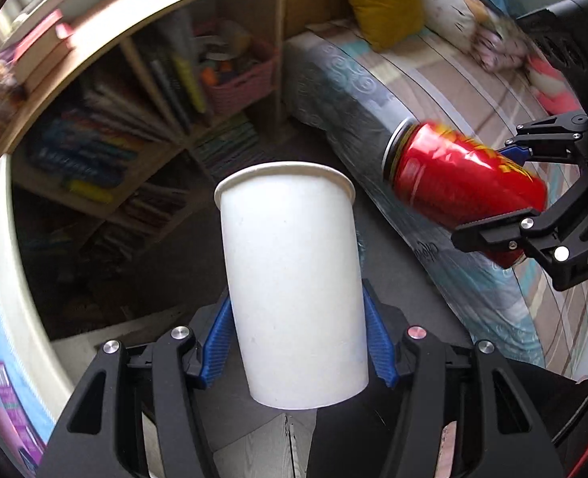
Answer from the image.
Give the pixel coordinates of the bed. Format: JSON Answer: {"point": [438, 97]}
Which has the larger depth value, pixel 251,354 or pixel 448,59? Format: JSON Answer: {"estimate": "pixel 448,59"}
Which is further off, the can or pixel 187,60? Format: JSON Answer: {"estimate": "pixel 187,60"}
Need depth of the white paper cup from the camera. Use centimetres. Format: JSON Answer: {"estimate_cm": 7.1}
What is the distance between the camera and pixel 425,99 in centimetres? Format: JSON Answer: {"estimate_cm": 49.1}
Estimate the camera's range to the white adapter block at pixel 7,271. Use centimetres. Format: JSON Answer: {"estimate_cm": null}
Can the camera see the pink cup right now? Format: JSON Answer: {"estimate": false}
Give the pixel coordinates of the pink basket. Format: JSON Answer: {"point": [238, 81]}
